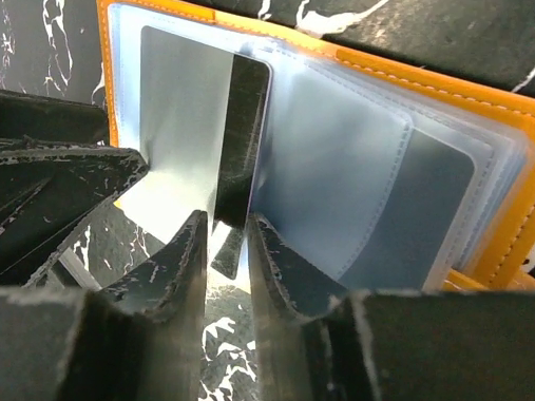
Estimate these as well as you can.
Query: Q: how far are the fingertips from the orange cover at (533,202)? (Unit: centimeters) Answer in JSON.
Result: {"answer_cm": 9.0}
